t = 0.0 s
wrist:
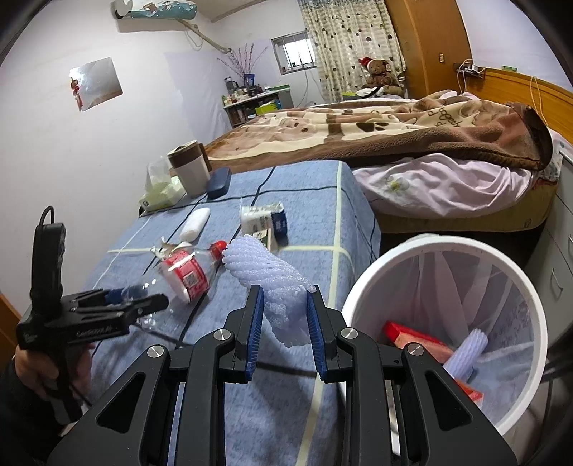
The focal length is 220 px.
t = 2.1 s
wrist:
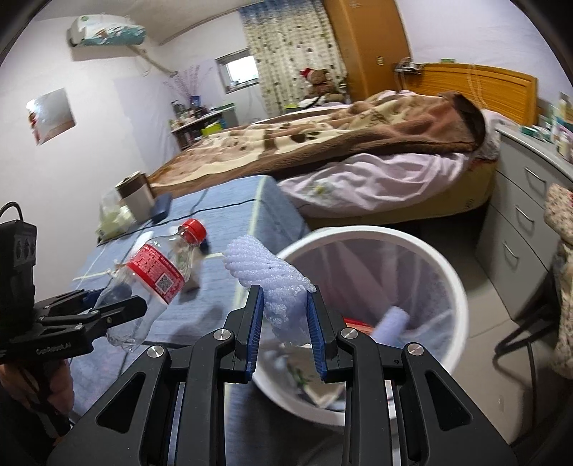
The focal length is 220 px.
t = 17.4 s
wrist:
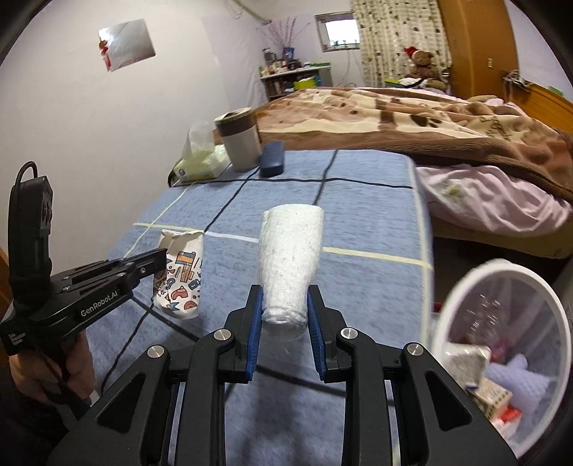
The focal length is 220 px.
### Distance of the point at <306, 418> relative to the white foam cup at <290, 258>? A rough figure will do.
roughly 14cm

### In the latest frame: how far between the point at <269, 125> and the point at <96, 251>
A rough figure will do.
roughly 121cm

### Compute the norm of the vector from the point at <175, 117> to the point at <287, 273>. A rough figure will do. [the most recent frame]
roughly 170cm

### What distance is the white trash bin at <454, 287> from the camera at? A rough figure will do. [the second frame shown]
roughly 17cm

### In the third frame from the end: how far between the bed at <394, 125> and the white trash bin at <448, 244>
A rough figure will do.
roughly 77cm

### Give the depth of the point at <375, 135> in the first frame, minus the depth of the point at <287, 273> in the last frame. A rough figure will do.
59cm

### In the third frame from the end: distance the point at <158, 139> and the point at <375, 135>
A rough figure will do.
roughly 164cm

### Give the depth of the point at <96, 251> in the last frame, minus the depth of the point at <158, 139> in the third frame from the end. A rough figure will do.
-51cm

